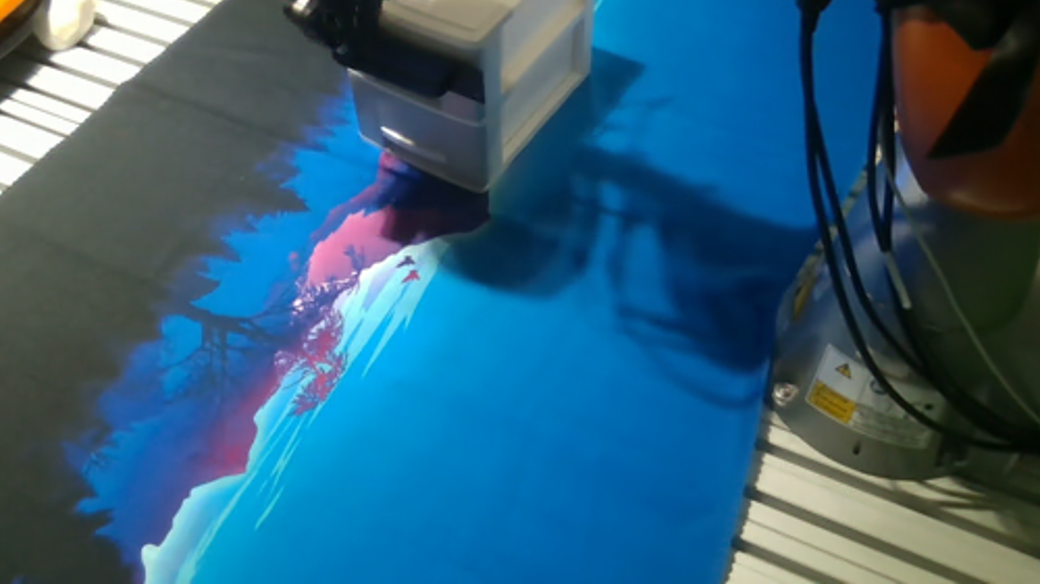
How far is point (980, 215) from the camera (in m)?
0.52
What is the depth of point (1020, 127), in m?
0.48
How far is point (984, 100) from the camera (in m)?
0.48
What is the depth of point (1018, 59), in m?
0.47
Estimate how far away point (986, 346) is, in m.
0.65
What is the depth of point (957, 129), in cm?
49.8
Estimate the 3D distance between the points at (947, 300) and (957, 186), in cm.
16.5
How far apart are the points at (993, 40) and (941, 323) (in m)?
0.25
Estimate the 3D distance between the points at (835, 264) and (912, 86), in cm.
22.8
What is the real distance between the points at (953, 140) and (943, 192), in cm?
3.4
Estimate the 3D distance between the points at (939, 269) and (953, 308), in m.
0.03
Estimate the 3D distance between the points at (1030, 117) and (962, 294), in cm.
20.6
